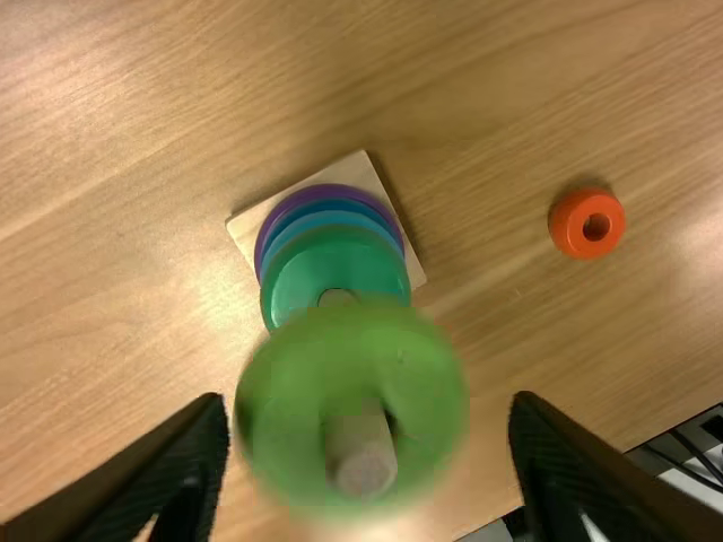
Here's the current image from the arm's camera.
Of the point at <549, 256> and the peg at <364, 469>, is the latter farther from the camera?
No.
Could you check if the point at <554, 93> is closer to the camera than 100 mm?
No.
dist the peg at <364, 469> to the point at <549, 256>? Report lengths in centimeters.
24.1 cm.
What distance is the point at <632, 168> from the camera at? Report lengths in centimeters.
27.3 cm.
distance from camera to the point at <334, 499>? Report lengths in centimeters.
8.3 cm.
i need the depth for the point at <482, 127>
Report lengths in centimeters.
25.4 cm.
